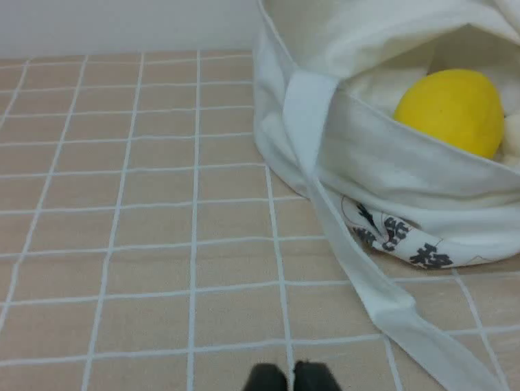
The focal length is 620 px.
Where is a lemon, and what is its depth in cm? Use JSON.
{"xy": [448, 107], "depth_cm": 34.8}
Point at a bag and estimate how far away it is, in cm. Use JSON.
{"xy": [448, 208], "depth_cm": 31.7}
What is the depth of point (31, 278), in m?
0.334
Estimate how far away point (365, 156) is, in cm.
31.6
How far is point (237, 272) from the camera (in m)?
0.335
